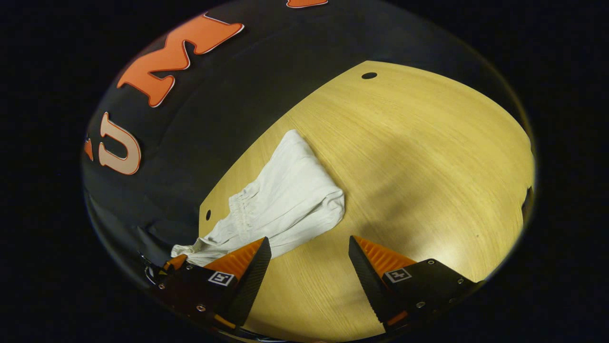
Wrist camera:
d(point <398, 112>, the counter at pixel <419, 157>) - 5.3 inches.
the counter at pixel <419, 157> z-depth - 7.7 inches.
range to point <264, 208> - 12.2 inches.
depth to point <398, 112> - 10.0 inches.
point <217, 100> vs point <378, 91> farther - Point <217, 100>.
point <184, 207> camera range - 26.7 inches.
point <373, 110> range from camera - 11.8 inches.
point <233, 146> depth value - 22.0 inches.
